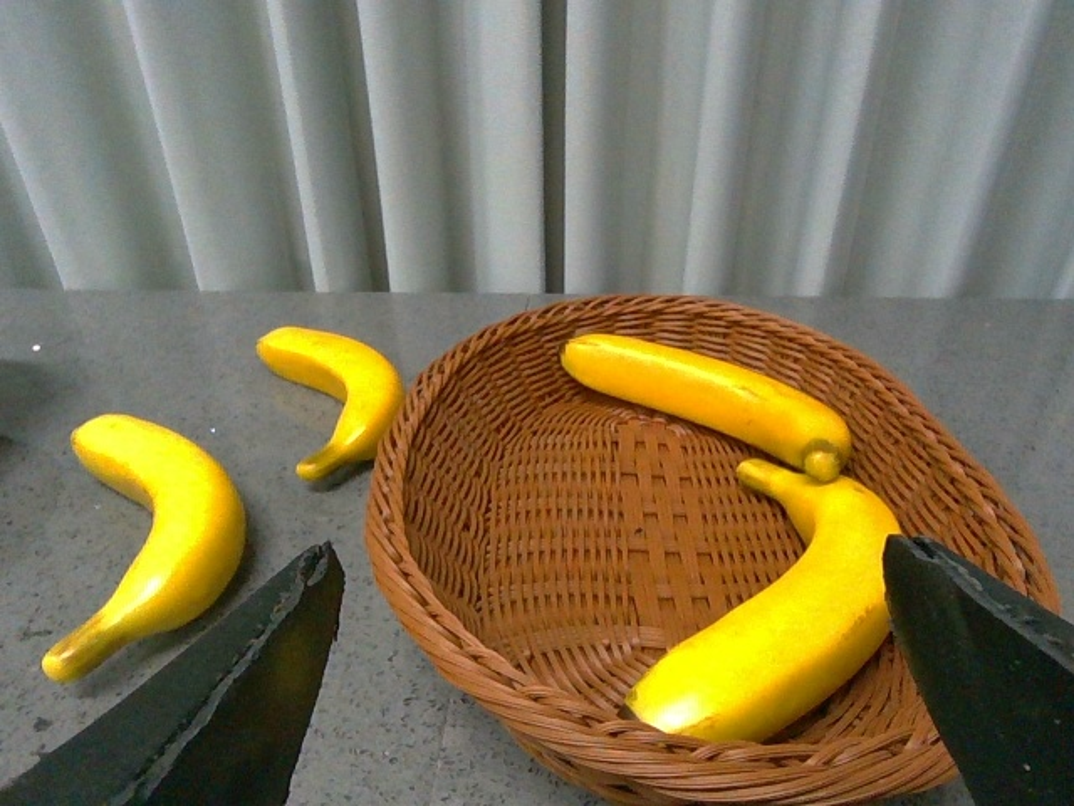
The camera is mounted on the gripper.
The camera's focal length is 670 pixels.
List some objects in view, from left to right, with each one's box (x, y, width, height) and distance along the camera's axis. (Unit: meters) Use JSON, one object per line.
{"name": "yellow banana", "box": [42, 413, 203, 270], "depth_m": 0.287}
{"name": "yellow banana", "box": [257, 326, 147, 154], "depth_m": 0.420}
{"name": "brown wicker basket", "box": [366, 296, 693, 508], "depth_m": 0.319}
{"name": "yellow banana", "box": [560, 334, 291, 148], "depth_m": 0.345}
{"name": "yellow banana", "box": [626, 458, 273, 284], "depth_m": 0.215}

